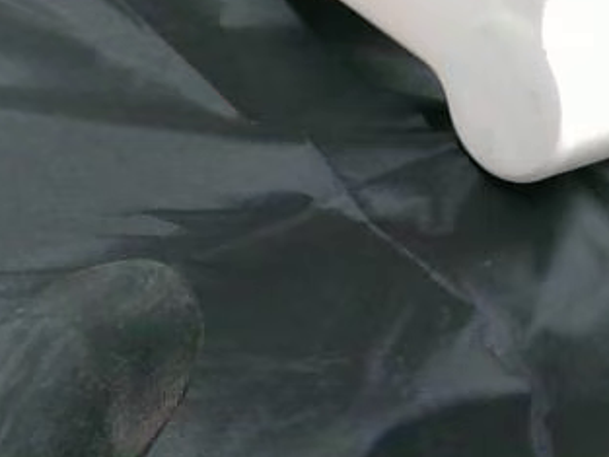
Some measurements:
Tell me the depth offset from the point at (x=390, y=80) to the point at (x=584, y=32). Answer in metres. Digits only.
-0.054
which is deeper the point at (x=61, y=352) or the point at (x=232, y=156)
point at (x=232, y=156)
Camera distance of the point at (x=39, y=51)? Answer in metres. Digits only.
0.267
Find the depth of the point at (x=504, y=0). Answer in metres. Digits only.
0.235
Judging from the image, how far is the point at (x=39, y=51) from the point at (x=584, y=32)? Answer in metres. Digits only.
0.175
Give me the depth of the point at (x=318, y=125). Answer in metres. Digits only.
0.264
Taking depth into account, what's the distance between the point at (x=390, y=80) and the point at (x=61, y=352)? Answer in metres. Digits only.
0.234
